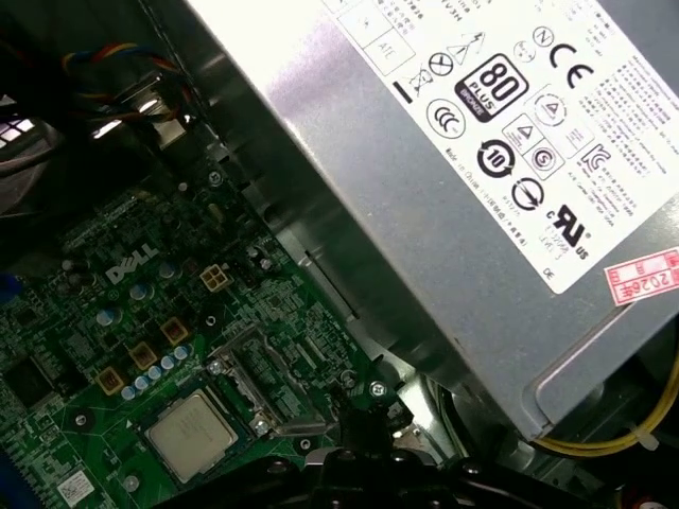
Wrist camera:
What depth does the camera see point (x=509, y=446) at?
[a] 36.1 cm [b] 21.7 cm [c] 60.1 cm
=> [b]
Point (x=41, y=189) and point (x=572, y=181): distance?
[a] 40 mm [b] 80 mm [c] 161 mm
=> [c]
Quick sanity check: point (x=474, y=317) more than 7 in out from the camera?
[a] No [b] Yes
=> [a]
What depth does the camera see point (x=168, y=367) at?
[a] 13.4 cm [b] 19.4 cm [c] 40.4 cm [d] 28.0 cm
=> [b]
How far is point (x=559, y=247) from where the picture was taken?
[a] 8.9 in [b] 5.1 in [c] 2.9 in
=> [c]
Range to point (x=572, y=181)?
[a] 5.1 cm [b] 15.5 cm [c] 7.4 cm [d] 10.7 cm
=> [c]
